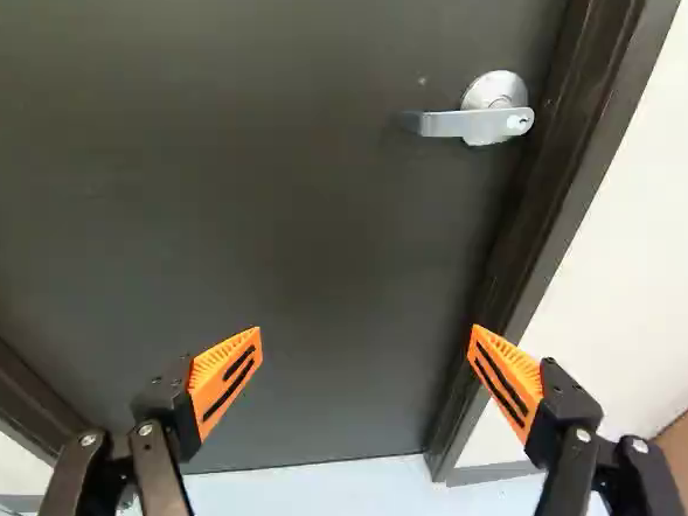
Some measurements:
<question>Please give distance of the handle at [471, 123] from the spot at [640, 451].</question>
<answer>11.8 inches</answer>
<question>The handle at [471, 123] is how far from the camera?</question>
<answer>11.7 inches</answer>
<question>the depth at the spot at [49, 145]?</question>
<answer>14.0 inches</answer>
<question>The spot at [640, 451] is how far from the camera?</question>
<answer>3.5 inches</answer>
